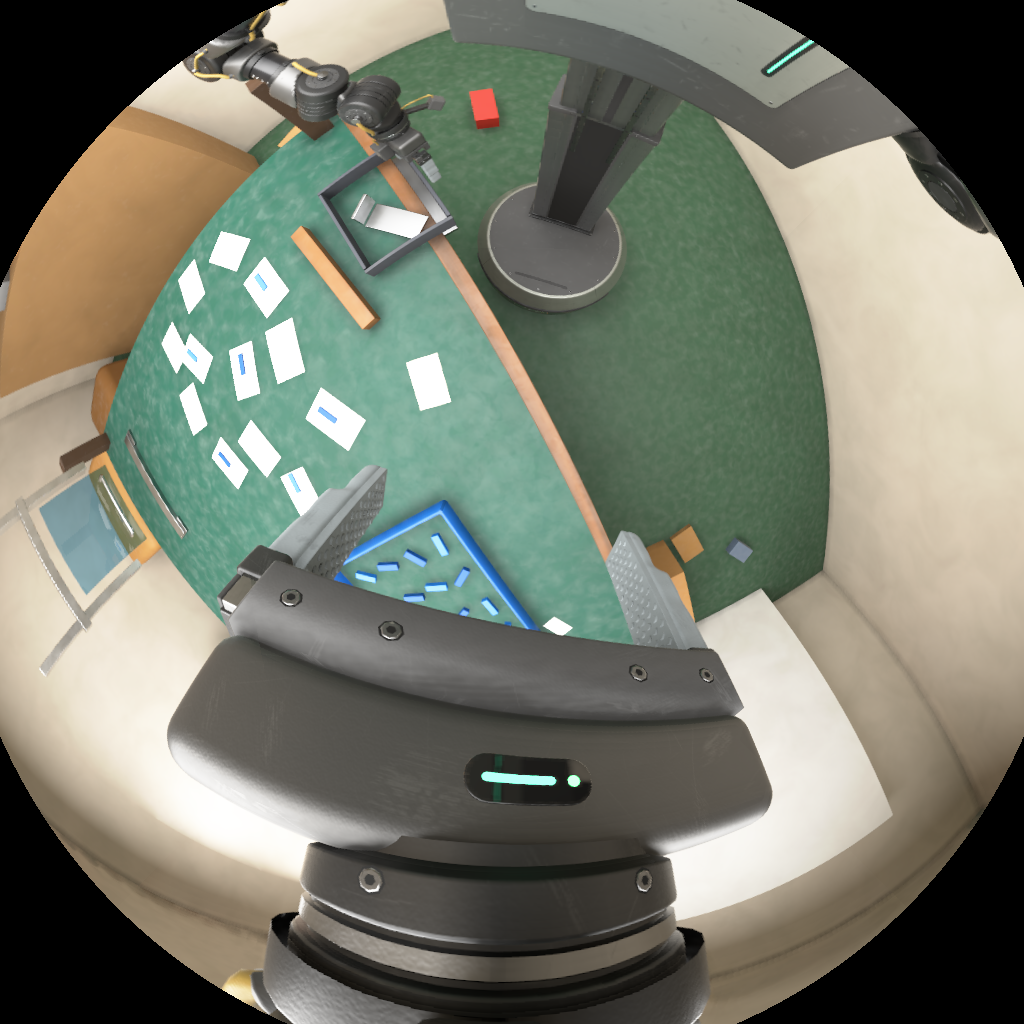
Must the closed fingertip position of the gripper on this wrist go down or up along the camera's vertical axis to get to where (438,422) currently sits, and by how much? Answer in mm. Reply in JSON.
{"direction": "up", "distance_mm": 197}

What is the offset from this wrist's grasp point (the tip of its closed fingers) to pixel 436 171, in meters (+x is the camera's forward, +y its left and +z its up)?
(0.212, 0.129, 0.602)

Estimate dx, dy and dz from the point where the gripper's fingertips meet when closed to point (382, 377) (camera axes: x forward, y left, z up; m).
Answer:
(0.498, 0.275, 0.293)

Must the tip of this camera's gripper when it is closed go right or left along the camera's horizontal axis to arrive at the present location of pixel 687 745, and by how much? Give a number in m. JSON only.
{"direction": "right", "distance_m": 0.037}

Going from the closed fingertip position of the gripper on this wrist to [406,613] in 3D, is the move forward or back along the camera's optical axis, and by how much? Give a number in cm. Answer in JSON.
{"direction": "back", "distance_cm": 9.2}

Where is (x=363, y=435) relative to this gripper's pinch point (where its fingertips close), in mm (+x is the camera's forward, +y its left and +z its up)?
(559, 338, 179)

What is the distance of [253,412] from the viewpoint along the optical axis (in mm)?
669

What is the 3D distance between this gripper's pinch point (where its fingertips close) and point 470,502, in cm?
64.7

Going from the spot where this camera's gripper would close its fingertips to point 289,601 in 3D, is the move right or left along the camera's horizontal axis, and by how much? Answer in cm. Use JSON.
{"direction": "left", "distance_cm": 3.7}

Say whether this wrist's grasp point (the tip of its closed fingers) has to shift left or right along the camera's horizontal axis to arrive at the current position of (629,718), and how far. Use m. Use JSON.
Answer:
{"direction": "right", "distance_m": 0.026}

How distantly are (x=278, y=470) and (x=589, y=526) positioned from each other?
2.732ft

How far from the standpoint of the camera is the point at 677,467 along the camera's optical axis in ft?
5.112

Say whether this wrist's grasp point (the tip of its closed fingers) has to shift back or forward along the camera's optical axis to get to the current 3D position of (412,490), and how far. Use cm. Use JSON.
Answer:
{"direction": "forward", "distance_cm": 62.5}

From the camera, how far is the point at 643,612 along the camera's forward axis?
0.117 metres

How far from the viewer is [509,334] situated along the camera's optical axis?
1.284 meters

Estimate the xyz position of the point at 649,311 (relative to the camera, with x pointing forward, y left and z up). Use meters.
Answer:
(1.211, -0.603, 0.879)

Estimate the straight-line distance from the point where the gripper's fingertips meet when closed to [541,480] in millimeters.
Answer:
621

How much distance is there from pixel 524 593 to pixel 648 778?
90.5 centimetres

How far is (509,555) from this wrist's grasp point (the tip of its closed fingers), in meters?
0.719

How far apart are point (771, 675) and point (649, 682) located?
2.294m
